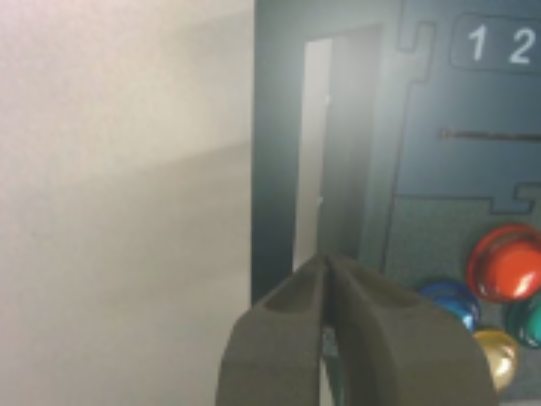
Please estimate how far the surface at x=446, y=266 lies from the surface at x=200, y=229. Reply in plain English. Estimated: 137 millimetres.
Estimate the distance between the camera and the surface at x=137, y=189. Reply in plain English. The depth is 210 millimetres.
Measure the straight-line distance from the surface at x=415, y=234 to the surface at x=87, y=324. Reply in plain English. Straight line: 209 millimetres.
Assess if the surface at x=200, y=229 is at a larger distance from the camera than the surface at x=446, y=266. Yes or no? yes
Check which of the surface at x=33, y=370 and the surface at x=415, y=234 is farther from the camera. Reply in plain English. It would be the surface at x=33, y=370.
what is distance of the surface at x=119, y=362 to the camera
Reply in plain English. The camera is 251 millimetres from the surface at x=119, y=362.
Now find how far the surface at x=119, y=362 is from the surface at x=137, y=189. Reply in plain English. Somewhere around 124 millimetres.
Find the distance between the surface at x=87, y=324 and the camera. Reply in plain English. Around 239 millimetres.
